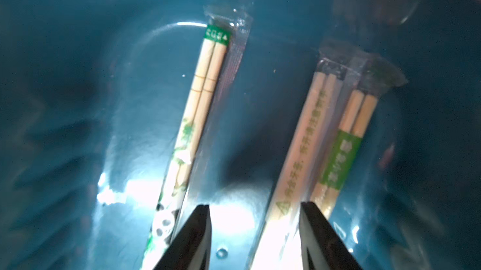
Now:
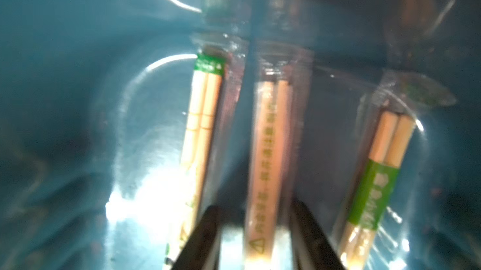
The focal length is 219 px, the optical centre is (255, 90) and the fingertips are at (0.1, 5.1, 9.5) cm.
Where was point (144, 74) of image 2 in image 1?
[152, 37]
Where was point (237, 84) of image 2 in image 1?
[238, 56]
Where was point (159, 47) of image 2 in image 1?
[169, 14]
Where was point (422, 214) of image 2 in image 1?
[376, 177]
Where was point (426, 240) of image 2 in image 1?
[377, 198]
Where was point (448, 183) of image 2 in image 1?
[398, 151]
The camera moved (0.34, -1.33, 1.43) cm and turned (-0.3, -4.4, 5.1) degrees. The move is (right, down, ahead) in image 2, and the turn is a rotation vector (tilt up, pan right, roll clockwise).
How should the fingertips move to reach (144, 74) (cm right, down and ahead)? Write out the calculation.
Same point in image 1: (152, 37)
Lens distortion: small, but non-square pixels can throw off triangulation
Depth by eye ≈ 8.7 cm
Right of the camera = (x − centre x) × depth ÷ focal length = (144 − 255) × 8.7 ÷ 219 = -4.4 cm
Down from the camera = (y − centre y) × depth ÷ focal length = (74 − 90) × 8.7 ÷ 219 = -0.6 cm
From the fingertips = (right, down, depth) − fingertips = (-4.4, -0.6, 8.7) − (0.1, 5.1, 9.5) = (-4.5, -5.7, -0.8) cm
If I closed now, would that point be between the fingertips? no
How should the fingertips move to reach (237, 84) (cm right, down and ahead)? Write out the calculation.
Same point in image 1: (238, 56)
Lens distortion: small
Without the rotation = (238, 56) rotated by (0.3, 4.4, -5.1) degrees = (252, 56)
Disparity in y = 56 − 84 = -28 px
Pixels from centre = 56 − 90 = -34 px
Depth = (focal length × move down − pixels from centre × move ahead) ÷ disparity = (219 × (-1.33) − (-34) × 1.43) ÷ (-28) = (-291.27 − (-48.62)) ÷ (-28) = -242.65 ÷ (-28) = 8.7 cm
Right of the camera = (x − centre x) × depth ÷ focal length = (237 − 255) × 8.7 ÷ 219 = -0.7 cm
Down from the camera = (y − centre y) × depth ÷ focal length = (84 − 90) × 8.7 ÷ 219 = -0.2 cm
From the fingertips = (right, down, depth) − fingertips = (-0.7, -0.2, 8.7) − (0.1, 5.1, 9.5) = (-0.8, -5.3, -0.8) cm
If I closed now, would that point be between the fingertips? no
